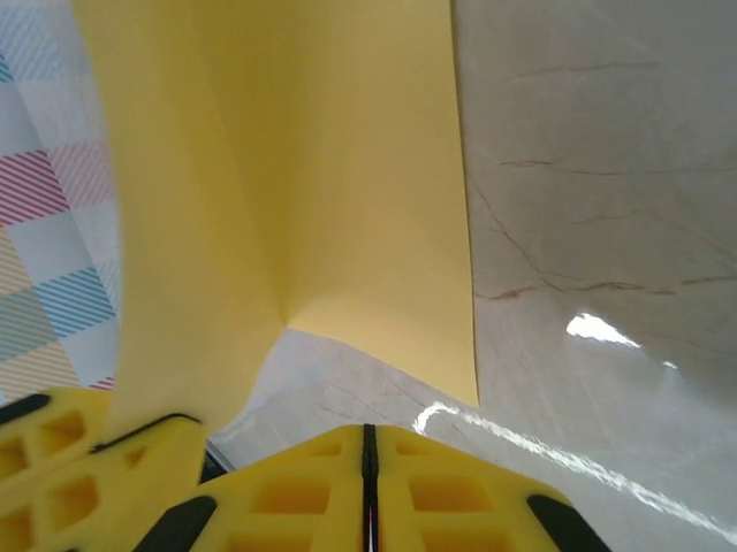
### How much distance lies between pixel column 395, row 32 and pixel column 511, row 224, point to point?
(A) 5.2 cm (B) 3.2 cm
A

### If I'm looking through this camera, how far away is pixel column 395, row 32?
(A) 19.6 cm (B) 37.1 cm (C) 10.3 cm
C

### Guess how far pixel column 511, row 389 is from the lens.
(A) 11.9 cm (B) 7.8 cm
A

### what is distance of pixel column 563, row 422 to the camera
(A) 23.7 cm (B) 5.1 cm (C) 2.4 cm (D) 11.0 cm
D

